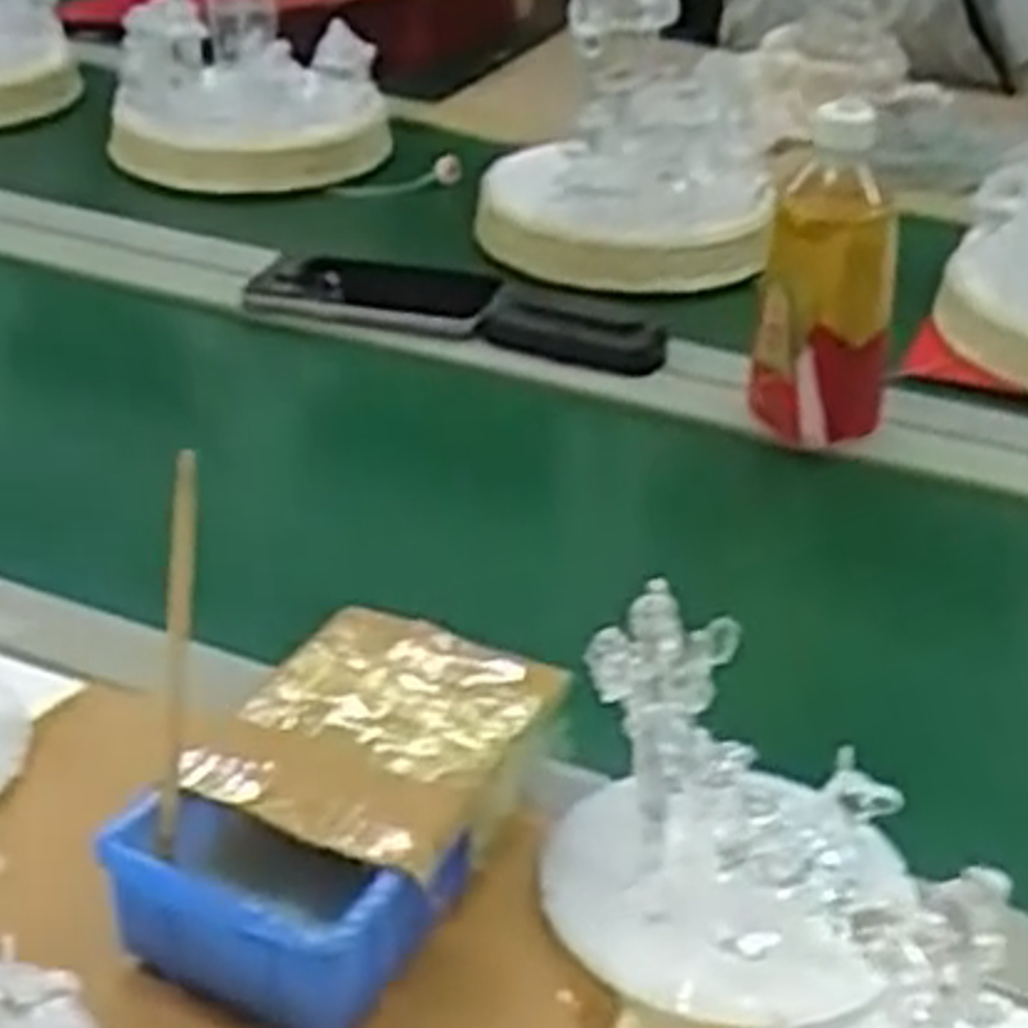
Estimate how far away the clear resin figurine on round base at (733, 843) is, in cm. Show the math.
Edges: (667, 582), (667, 1015)
True span ≈ 14.8 cm
Span in the image = 1015 - 582 = 433 px
Focal length ≈ 1650 px
Depth = focal length · true span / span in the image = 1650 · 14.8 / 433 = 56.4 cm
